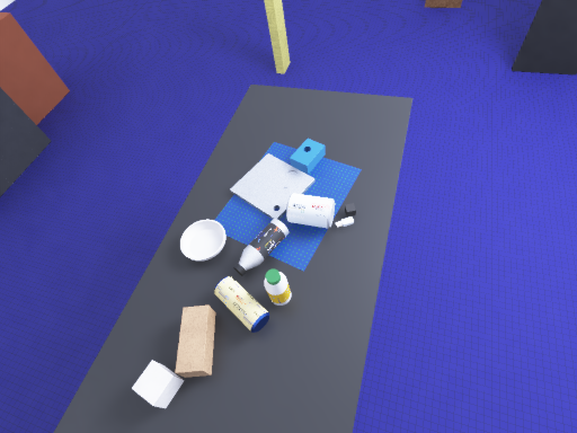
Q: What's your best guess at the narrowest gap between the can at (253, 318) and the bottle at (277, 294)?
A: 25 millimeters.
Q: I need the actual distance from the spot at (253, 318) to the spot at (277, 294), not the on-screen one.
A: 70 millimeters.
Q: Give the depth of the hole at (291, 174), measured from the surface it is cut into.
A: 5 millimeters.
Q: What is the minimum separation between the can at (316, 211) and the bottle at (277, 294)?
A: 156 millimeters.
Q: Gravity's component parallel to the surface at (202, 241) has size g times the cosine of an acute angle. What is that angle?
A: 90°.
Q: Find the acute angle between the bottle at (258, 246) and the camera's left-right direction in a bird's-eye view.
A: 49°.
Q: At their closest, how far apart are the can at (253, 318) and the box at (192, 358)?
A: 26 millimeters.
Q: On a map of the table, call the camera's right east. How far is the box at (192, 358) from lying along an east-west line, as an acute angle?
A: 87°.
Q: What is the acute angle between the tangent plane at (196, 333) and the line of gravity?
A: 90°.
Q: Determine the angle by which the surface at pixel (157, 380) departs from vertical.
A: 90°.
